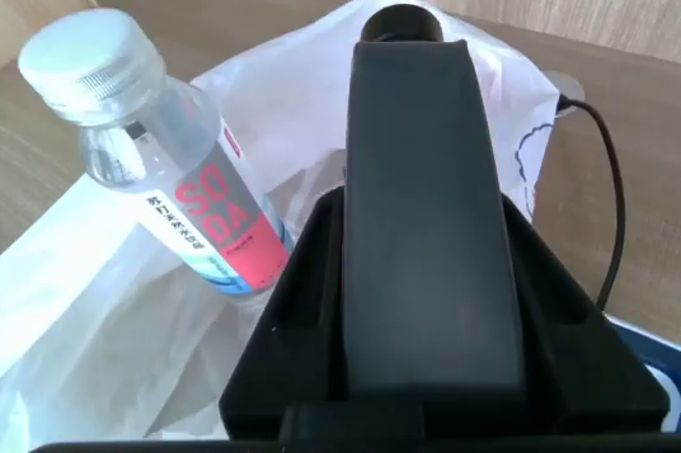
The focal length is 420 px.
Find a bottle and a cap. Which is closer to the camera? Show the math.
Bottle: at (163, 154), depth ≈ 15.6 cm
Cap: at (89, 60), depth ≈ 13.1 cm
Comparison: 13.1 < 15.6
Closer: cap
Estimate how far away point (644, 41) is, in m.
0.346
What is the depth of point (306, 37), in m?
0.221
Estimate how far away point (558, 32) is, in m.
0.383
